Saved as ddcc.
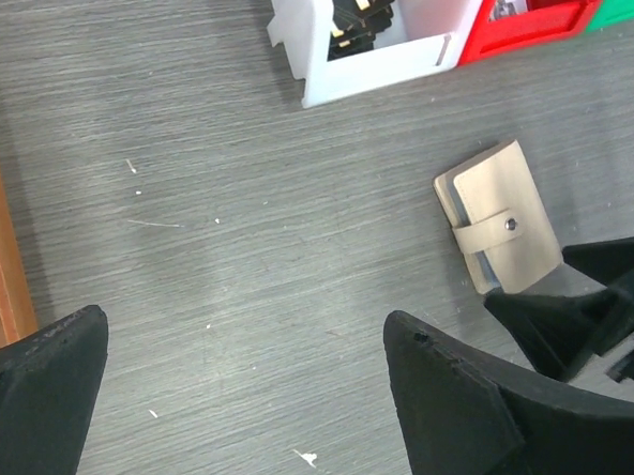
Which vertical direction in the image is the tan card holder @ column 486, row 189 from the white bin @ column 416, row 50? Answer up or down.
down
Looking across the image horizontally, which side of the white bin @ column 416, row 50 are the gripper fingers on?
left
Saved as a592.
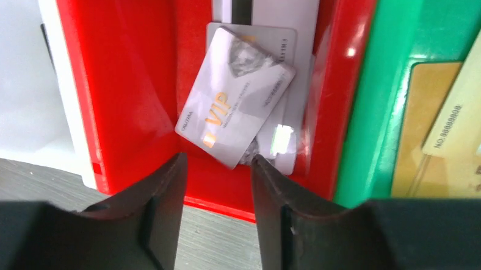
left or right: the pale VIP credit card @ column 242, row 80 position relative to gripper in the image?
right
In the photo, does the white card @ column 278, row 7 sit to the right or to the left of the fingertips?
right
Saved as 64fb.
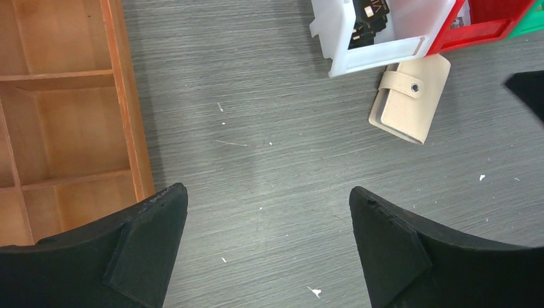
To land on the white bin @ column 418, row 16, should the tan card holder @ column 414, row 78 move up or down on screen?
up
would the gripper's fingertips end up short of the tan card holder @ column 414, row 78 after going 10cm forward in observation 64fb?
Yes
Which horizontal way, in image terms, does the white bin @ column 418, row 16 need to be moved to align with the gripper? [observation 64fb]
left
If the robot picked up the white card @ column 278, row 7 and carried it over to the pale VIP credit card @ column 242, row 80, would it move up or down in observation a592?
down
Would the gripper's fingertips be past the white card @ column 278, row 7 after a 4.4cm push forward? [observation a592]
No
